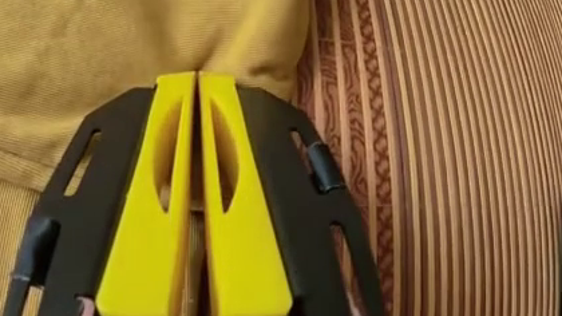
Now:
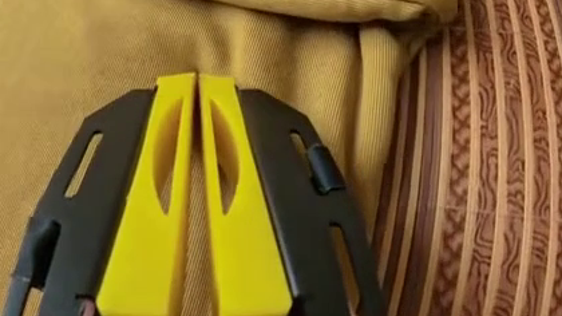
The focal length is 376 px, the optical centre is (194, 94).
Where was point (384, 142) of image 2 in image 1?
out of view
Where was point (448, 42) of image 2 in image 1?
hidden
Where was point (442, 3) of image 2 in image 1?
hidden
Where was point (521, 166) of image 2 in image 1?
out of view
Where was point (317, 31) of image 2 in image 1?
hidden
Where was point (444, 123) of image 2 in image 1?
out of view
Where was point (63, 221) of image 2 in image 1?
on the gripper
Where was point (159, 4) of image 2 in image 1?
out of view
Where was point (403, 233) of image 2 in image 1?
out of view
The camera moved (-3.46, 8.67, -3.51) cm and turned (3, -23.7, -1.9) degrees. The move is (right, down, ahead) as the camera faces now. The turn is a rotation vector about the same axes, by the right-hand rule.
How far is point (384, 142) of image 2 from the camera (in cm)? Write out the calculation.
Same point in image 1: out of view, so can't triangulate
Estimated depth: about 14.3 cm
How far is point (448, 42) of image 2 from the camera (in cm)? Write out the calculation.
Same point in image 1: hidden, so can't triangulate
Estimated depth: about 15.9 cm
